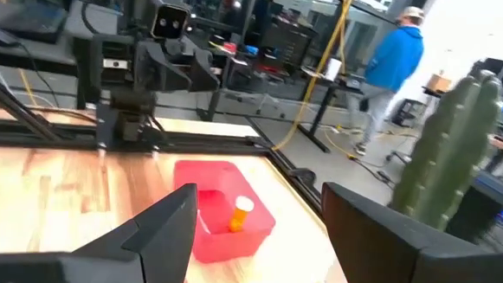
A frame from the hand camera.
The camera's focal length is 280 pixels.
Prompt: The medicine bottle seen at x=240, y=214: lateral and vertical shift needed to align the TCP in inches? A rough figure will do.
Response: 0 left; 8 down

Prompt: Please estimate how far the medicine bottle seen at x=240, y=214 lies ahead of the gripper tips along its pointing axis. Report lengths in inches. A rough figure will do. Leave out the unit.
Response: 12

